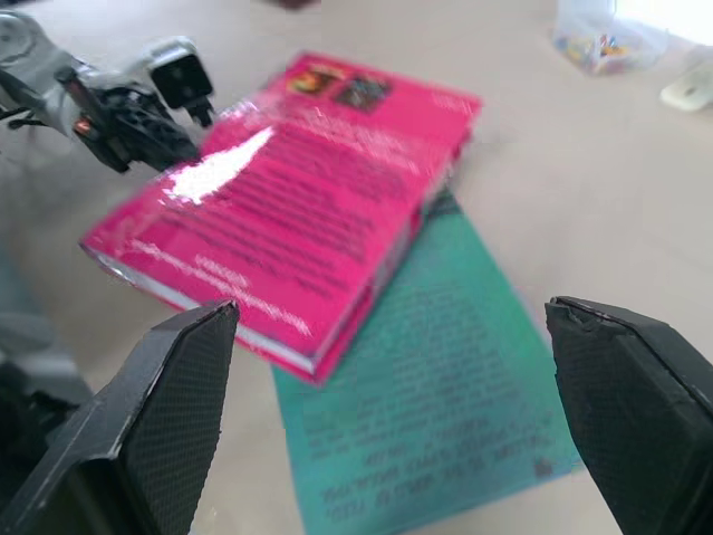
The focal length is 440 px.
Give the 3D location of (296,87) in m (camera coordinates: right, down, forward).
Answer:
(-0.050, -0.150, 0.366)

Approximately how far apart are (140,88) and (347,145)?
161 mm

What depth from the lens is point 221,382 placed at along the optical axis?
90 millimetres

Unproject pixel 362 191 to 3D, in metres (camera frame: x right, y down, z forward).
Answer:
(0.004, -0.051, 0.298)

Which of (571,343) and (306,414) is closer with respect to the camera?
(571,343)

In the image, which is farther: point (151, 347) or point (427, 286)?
point (427, 286)

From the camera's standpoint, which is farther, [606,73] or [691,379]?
[606,73]

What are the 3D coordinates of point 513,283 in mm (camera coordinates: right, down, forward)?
(112, 11, 313)

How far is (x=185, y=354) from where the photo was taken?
0.243 feet

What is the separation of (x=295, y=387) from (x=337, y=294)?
0.189ft

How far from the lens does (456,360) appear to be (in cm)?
25.6

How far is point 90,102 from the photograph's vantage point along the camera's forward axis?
0.300 metres

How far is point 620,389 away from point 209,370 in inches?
2.86

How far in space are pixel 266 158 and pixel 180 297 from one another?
0.398 feet

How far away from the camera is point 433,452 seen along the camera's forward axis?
22.7 centimetres

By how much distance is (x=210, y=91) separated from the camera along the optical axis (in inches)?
14.12

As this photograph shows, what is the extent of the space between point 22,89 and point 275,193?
0.748 feet

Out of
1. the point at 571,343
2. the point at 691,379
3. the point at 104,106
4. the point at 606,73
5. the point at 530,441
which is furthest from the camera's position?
the point at 606,73

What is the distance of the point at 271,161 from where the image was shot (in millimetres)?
314

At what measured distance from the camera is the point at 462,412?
0.238m

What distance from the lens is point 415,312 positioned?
27.5cm

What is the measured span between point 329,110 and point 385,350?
19.8 cm

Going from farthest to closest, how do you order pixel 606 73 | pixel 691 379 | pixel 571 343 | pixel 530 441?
pixel 606 73, pixel 530 441, pixel 571 343, pixel 691 379
